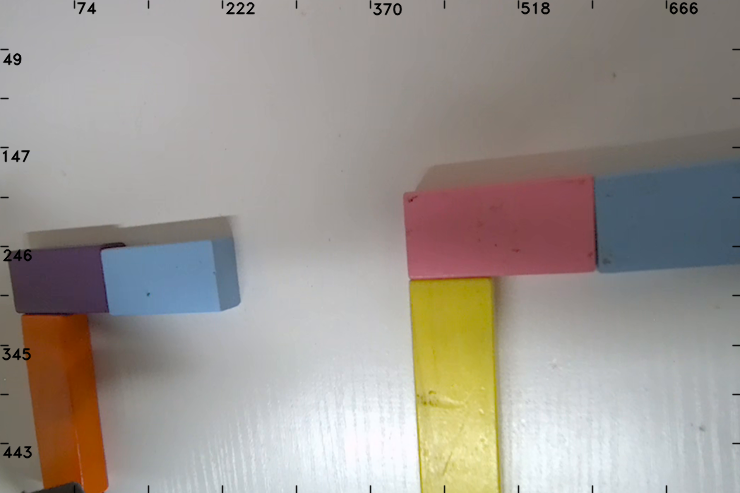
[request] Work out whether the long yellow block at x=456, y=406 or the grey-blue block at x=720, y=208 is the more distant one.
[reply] long yellow block
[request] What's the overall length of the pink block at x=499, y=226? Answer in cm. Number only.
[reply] 6.0
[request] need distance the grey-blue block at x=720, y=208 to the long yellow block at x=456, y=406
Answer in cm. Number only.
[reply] 9.7
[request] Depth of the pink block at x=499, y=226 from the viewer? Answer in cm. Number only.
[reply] 15.7
